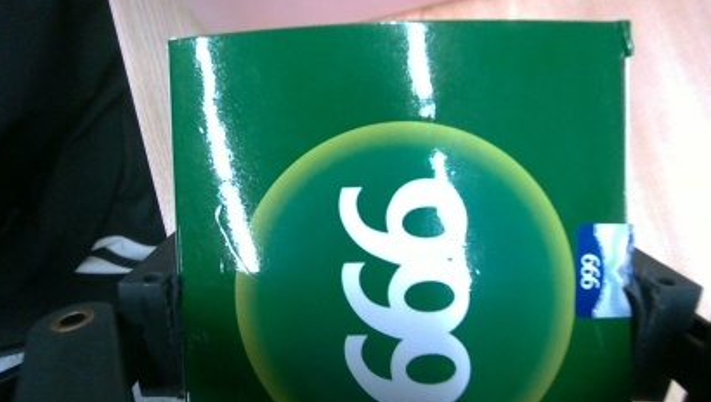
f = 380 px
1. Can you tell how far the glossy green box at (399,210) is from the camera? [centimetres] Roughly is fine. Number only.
6
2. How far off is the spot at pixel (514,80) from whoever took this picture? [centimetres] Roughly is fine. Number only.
6
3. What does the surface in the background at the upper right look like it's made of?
It looks like light-coloured wood or a wood-effect material.
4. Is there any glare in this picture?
Yes, bright white streaks of reflected light.
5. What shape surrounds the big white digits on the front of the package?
The big white digits sit inside a circle with a yellow-green rim.
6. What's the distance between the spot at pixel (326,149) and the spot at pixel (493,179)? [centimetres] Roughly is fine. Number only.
3
